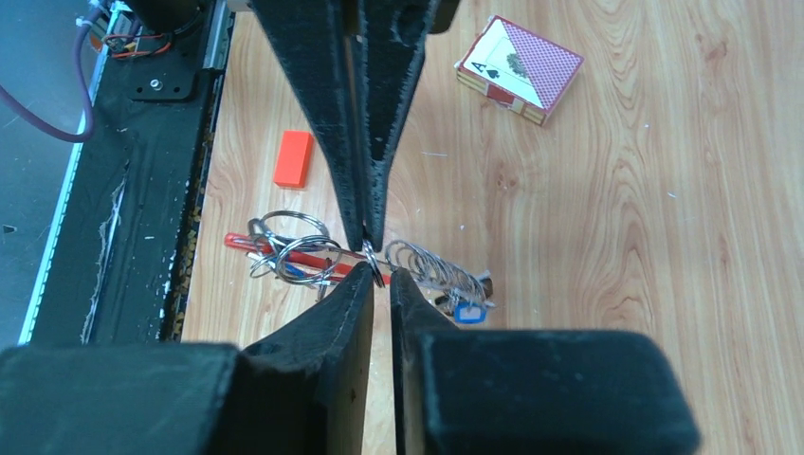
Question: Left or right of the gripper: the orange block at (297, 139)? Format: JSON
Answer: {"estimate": "left"}

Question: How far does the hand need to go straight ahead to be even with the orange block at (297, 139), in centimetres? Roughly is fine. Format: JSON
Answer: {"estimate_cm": 21}

